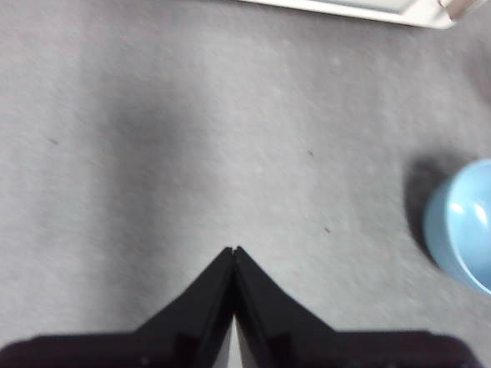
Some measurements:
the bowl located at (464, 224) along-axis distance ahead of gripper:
23.0 cm.
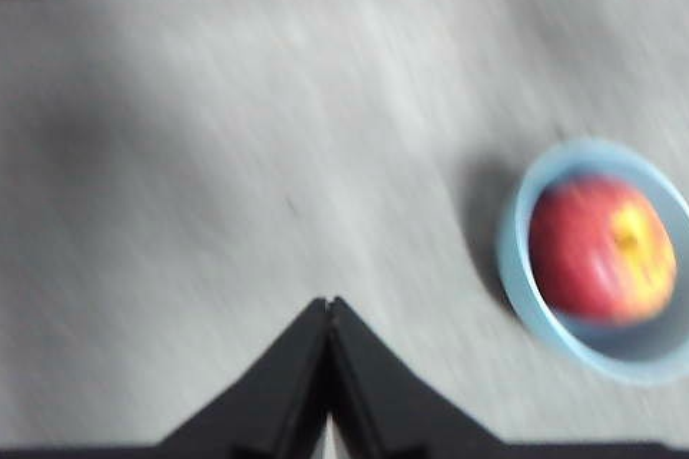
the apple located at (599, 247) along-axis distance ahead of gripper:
20.0 cm.
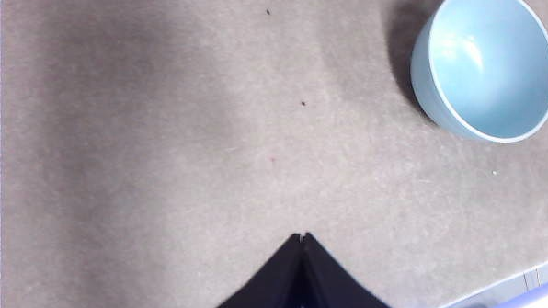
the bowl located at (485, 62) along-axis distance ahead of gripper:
26.4 cm.
